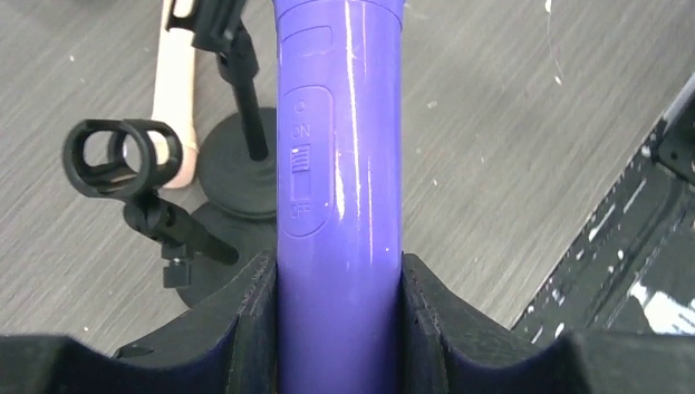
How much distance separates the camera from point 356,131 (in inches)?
4.72

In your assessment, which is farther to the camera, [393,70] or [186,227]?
[186,227]

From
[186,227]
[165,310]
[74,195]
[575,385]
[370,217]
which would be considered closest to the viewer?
[575,385]

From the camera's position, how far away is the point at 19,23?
49.2cm

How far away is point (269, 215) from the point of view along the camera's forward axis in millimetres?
407

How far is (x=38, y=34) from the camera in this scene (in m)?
0.49

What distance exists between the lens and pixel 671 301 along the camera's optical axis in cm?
40.8

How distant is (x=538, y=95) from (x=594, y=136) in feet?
0.21

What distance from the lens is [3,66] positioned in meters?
0.48

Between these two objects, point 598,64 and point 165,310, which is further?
point 598,64

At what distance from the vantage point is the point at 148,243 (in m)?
0.43

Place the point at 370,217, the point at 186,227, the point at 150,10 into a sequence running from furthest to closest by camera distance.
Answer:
the point at 150,10
the point at 186,227
the point at 370,217

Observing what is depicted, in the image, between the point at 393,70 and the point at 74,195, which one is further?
the point at 74,195

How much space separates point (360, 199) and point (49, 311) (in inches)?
16.40

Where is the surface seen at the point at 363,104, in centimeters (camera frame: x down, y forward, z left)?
(-2.3, 12.1, -0.4)

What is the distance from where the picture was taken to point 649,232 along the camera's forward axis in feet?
1.39

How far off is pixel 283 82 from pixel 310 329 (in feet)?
0.21

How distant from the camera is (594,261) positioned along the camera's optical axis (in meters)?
0.42

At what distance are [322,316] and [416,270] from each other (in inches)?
1.03

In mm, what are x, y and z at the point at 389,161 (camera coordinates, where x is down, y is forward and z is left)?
(-9, 124, -11)

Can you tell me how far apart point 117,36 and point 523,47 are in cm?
40.6

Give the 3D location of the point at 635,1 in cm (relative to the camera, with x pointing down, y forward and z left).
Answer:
(-19.6, 48.3, -28.9)

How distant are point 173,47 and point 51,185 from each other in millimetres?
173
